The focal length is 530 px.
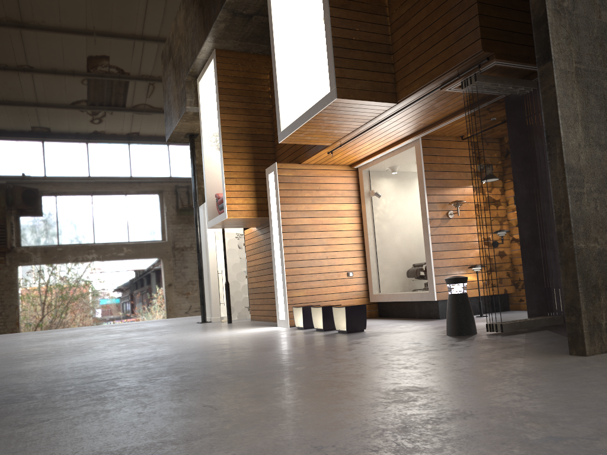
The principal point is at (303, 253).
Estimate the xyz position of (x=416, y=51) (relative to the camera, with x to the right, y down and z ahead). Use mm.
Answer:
(1428, -2562, 6639)

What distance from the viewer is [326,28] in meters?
6.83

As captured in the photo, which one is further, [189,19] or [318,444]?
[189,19]

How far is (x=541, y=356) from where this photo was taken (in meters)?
4.18

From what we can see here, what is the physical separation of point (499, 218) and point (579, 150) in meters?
1.85

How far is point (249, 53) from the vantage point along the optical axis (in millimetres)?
11091

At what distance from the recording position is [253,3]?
30.2 feet

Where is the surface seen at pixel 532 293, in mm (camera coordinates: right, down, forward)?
(2654, 462, 6082)

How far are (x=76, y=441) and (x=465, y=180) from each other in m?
7.75

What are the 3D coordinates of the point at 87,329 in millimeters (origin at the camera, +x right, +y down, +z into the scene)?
(-6519, 2275, 15842)

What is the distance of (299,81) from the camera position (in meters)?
8.59

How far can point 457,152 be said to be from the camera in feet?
29.5

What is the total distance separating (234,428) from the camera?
2697 millimetres

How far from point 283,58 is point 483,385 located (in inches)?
266

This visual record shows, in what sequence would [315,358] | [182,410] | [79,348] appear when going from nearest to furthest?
1. [182,410]
2. [315,358]
3. [79,348]

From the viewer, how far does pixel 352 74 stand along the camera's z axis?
6.82 metres

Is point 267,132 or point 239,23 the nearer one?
point 239,23

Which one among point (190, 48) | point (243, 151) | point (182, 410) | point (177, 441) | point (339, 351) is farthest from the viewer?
point (190, 48)

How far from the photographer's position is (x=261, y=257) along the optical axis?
12.2 meters

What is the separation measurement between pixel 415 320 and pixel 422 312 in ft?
1.21

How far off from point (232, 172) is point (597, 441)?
9326 millimetres

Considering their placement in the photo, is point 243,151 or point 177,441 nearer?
point 177,441

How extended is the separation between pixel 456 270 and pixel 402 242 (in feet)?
6.56
